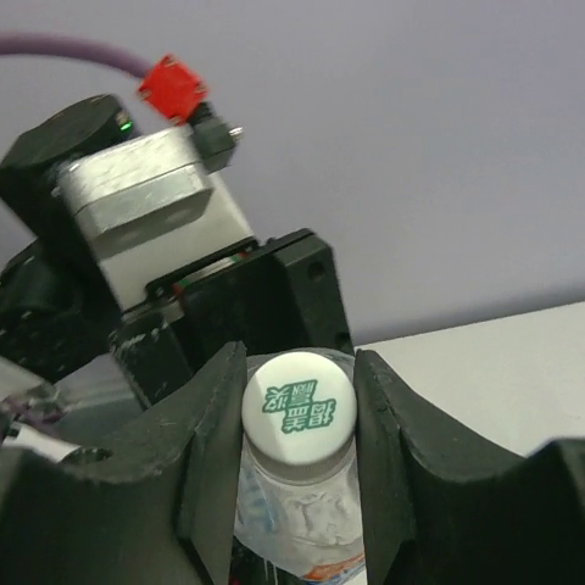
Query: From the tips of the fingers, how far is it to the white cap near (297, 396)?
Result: roughly 25 mm
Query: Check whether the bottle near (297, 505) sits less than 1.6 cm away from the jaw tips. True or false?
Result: false
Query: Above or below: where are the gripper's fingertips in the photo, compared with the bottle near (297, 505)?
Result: above
